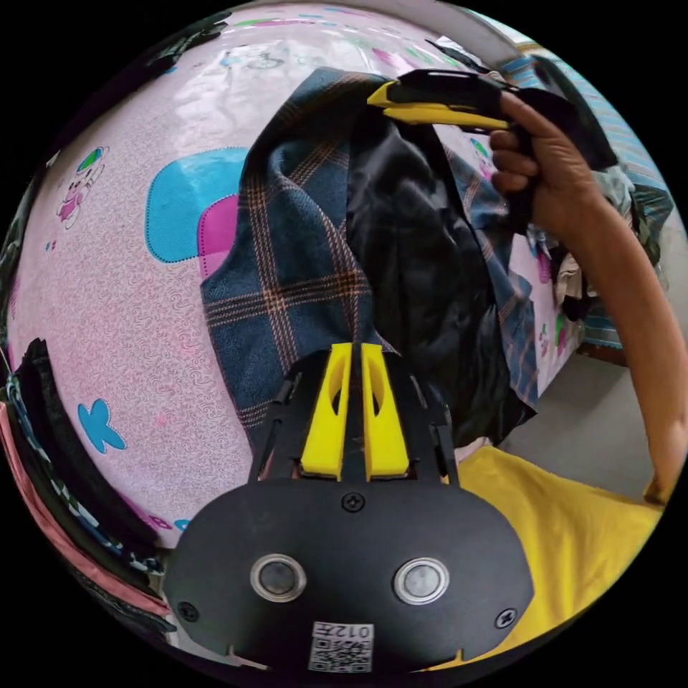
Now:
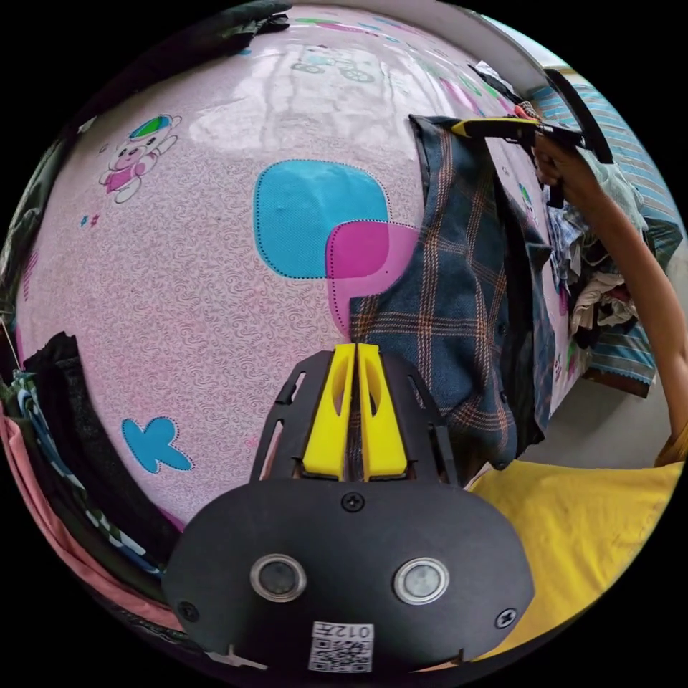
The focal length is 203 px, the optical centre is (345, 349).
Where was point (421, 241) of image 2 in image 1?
moved
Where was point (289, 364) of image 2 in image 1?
[174, 343]
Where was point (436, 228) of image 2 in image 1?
moved
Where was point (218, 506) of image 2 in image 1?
on the gripper
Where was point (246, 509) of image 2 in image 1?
on the gripper
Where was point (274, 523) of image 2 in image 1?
on the gripper
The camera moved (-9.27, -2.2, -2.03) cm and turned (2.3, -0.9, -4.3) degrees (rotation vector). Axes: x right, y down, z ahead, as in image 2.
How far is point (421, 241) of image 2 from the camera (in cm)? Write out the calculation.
Match in image 1: it moved, so can't triangulate
Estimated depth ≈ 15.7 cm
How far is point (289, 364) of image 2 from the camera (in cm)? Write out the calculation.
Match in image 1: (174, 343)
Lens distortion: too large to triangulate
Estimated depth ≈ 15.3 cm
